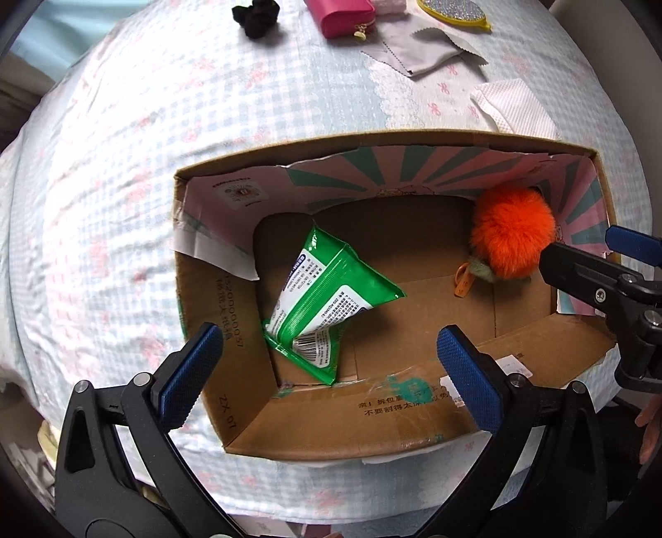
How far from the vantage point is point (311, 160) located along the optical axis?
0.422ft

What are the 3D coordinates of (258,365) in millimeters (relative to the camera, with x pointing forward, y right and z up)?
(178, -56, -86)

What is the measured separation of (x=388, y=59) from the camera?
21.8 centimetres

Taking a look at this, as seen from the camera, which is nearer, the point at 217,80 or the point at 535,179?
the point at 535,179

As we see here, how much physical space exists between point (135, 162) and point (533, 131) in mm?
466

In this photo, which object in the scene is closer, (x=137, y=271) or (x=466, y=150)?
(x=466, y=150)

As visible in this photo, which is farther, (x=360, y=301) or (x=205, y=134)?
(x=205, y=134)

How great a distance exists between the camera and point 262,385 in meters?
0.174

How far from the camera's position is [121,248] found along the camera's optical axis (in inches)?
8.87

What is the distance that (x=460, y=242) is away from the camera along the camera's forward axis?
207 mm

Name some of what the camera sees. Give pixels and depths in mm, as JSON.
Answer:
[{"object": "small orange tag", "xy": [462, 282], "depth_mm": 204}, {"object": "open cardboard box", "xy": [331, 418], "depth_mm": 144}, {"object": "green wipes packet", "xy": [327, 298], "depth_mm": 160}, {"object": "orange pom-pom", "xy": [513, 232], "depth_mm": 147}]

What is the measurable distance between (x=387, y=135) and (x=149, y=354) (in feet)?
1.010

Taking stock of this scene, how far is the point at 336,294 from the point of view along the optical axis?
0.159 metres

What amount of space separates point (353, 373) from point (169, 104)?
1.182 feet

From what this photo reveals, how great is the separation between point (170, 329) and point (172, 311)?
2.1cm

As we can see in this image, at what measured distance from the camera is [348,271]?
161 mm

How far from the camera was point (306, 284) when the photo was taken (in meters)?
0.163

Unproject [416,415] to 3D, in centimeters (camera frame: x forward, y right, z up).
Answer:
(13.1, 5.4, -10.1)
